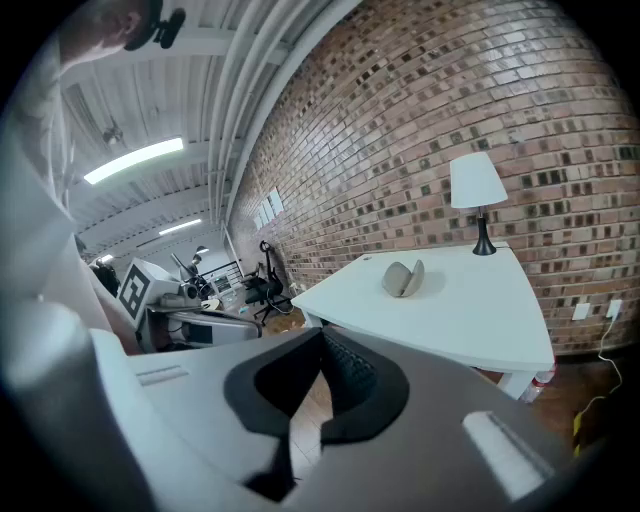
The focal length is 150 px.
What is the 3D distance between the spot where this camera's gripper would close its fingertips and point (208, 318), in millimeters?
127

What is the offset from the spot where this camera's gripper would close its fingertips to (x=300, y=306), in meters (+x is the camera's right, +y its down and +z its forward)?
(-0.080, 0.168, 0.503)

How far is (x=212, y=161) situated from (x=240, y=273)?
325.2cm

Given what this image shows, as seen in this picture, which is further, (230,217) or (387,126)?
(230,217)

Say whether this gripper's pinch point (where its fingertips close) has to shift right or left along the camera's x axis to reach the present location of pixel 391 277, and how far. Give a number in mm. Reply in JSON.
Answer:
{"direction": "right", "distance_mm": 233}

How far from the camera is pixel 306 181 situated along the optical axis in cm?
120.3

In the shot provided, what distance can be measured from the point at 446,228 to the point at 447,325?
53.9 centimetres

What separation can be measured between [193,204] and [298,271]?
12.733ft

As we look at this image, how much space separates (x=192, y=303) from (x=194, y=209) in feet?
16.182

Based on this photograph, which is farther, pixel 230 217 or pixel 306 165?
pixel 230 217

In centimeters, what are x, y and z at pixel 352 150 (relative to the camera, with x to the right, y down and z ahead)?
(18.8, -62.2, 79.8)

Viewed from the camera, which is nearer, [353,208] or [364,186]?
[364,186]

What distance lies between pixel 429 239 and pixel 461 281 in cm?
37.4

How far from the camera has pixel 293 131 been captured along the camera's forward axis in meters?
1.082

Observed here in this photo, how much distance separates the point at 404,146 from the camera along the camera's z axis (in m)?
0.587

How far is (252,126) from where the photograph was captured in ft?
5.026

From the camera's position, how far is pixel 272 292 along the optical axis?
2.104 metres

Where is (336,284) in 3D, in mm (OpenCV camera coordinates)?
(70, 143, 690)

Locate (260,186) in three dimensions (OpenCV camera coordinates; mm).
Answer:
(-845, -934, 1918)

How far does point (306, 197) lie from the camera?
127.7 centimetres

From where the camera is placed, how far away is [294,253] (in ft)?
5.964

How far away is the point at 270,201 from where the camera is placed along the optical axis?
1816 mm

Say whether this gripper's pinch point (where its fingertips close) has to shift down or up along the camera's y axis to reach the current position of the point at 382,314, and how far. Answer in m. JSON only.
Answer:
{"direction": "down", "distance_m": 0.112}

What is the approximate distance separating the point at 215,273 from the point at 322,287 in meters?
4.600

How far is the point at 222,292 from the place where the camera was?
3.878 m

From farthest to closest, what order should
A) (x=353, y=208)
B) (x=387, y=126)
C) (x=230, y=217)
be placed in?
(x=230, y=217)
(x=353, y=208)
(x=387, y=126)

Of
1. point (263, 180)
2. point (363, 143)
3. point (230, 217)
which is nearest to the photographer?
point (363, 143)
